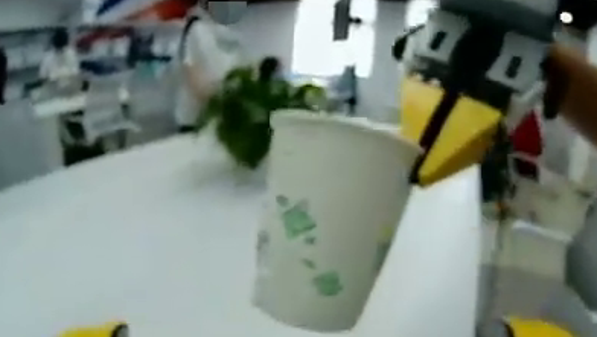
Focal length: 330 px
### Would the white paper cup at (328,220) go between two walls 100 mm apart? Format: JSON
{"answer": true}

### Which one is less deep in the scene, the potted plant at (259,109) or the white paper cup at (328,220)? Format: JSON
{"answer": "white paper cup"}

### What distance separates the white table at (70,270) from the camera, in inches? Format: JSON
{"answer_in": 17.6}

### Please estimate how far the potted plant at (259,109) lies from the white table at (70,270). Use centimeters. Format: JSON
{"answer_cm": 53.3}

